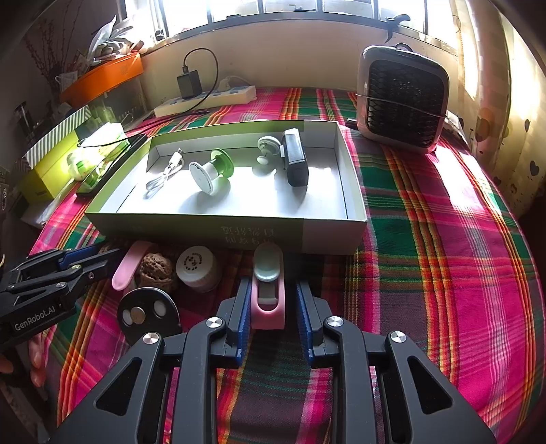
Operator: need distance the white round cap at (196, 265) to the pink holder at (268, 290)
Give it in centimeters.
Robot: 5.0 centimetres
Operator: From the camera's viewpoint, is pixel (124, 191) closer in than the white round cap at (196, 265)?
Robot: no
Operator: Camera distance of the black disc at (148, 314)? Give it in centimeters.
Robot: 10.4 centimetres
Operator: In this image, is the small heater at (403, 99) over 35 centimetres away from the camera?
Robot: no
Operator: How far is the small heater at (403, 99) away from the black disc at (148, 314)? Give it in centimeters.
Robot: 30.9 centimetres
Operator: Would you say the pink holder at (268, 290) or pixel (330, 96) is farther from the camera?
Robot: pixel (330, 96)
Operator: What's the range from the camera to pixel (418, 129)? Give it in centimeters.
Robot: 18.7 centimetres
